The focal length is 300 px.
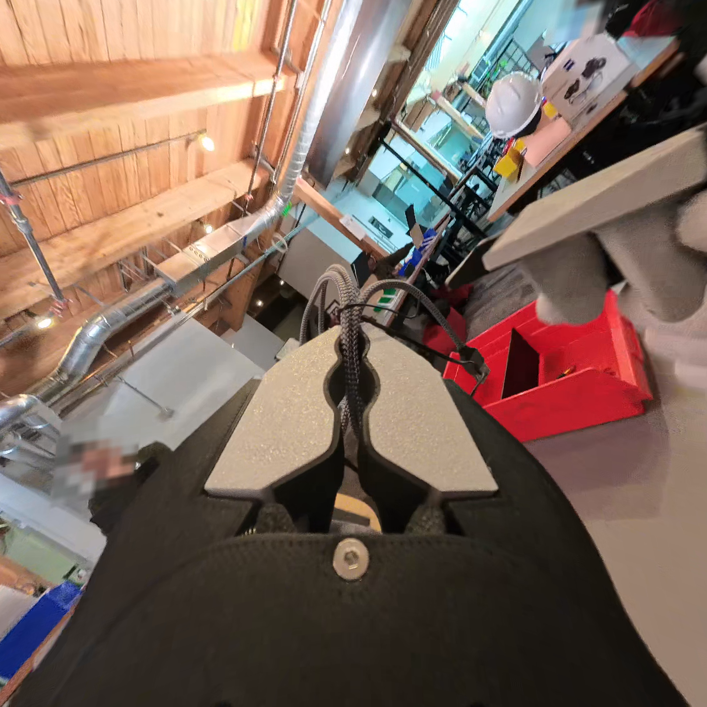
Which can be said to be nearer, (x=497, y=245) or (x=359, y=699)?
(x=359, y=699)

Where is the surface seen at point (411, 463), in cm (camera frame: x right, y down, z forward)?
(1.3, 2.5, 6.8)

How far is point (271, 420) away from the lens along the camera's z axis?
0.08m

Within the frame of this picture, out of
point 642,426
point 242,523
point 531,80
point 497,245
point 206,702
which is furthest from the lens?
point 531,80

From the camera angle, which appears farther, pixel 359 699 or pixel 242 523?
pixel 242 523

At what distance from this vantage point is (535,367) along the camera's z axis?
0.53 metres

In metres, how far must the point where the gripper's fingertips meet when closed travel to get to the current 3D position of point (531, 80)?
1.70

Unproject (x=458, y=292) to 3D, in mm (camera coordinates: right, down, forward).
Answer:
(1202, -694, 3380)

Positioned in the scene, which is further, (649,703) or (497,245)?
(497,245)

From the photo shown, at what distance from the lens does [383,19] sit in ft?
10.06

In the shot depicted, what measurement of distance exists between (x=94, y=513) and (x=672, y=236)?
1.93 m

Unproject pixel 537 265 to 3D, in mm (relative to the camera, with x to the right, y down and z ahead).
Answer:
(91, -44, 147)

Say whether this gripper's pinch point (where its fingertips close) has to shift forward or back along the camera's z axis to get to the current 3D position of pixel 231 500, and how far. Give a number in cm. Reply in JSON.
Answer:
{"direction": "back", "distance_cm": 8.1}

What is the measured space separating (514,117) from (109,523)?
2.46 metres

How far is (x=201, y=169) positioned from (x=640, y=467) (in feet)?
15.15

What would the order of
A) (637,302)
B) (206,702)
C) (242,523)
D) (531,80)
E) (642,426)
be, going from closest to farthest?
(206,702) → (242,523) → (637,302) → (642,426) → (531,80)

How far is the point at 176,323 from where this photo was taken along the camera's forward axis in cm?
457.4

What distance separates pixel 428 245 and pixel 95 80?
10.246 feet

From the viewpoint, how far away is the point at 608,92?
1196 millimetres

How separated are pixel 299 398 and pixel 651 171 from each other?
127 mm

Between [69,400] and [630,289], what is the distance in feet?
15.88

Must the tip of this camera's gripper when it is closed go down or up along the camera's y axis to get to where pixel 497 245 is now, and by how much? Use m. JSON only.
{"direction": "up", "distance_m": 0.028}

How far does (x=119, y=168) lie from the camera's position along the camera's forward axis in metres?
2.72

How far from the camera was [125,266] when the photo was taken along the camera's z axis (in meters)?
3.55

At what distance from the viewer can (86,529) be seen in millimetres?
2840

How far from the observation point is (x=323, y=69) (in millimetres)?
3062

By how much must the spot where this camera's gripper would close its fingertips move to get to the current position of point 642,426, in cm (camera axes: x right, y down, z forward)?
(33.9, 9.6, 20.5)
